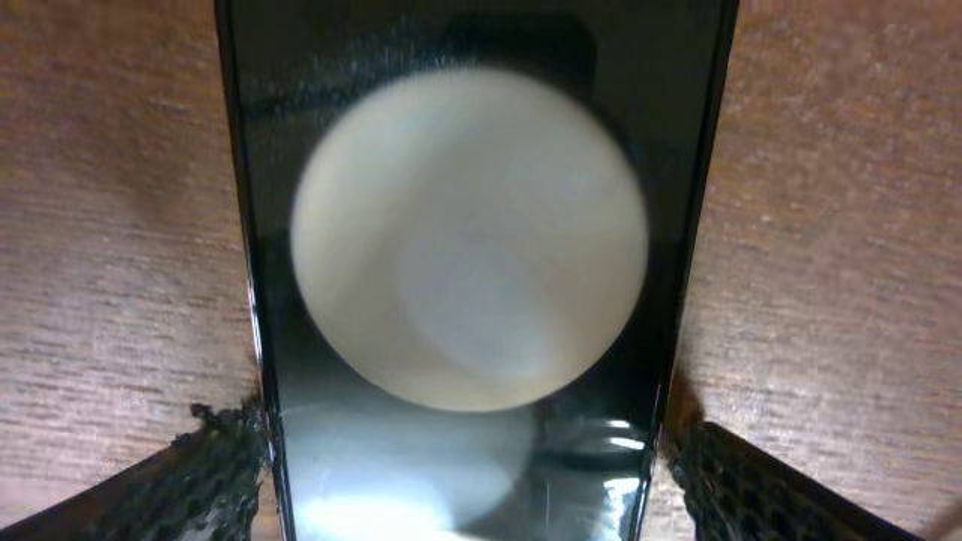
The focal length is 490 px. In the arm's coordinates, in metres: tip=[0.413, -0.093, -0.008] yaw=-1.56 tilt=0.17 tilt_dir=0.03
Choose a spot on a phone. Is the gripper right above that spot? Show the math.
Phone: pixel (468, 271)
Going straight down, the gripper lands at: (476, 443)
Offset right in the image ≈ -0.003 m
Offset up in the image ≈ 0.036 m
Image right, in the arm's axes = (cos(yaw), sin(yaw)) = (cos(-1.56), sin(-1.56)) = (0.011, -1.000)
Image up, in the arm's axes = (-sin(yaw), cos(yaw)) = (1.000, 0.011)
Move = offset right * image right + offset up * image up = -0.003 * (0.011, -1.000) + 0.036 * (1.000, 0.011) = (0.036, 0.003) m
New position = tip + move = (0.413, -0.093) + (0.036, 0.003) = (0.449, -0.090) m
Length of the move = sqrt(0.036^2 + 0.003^2) = 0.036 m
Lined up (within 0.02 m)? 0.036 >= 0.02, so no
